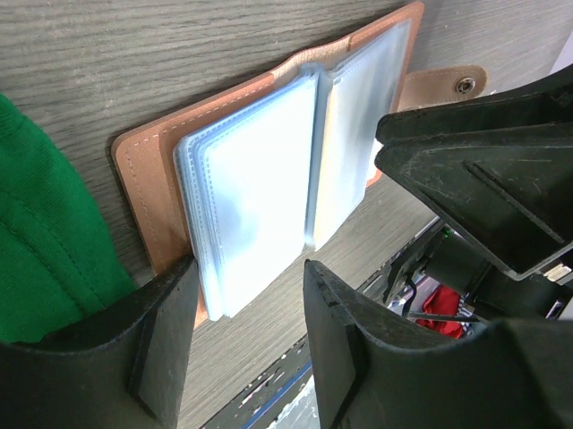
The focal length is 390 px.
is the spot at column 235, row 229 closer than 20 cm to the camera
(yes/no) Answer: Yes
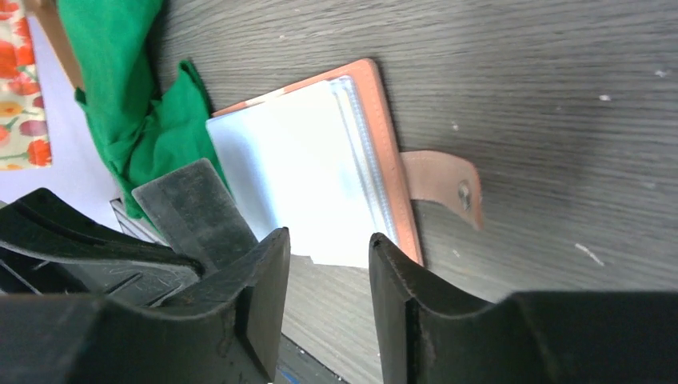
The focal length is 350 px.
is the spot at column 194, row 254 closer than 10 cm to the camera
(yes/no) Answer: No
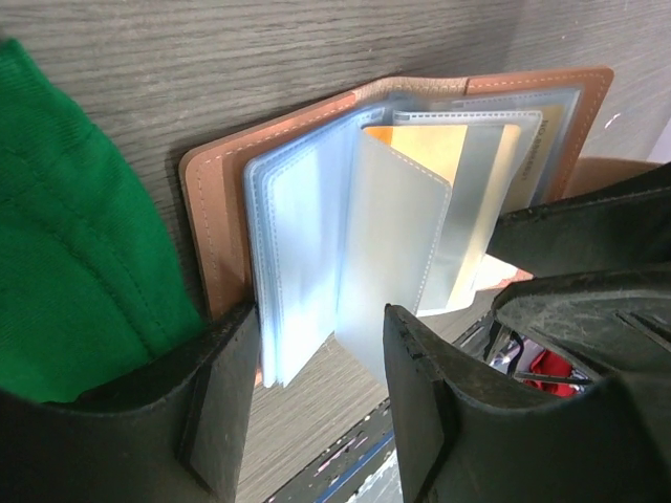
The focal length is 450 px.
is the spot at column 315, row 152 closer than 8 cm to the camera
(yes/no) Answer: No
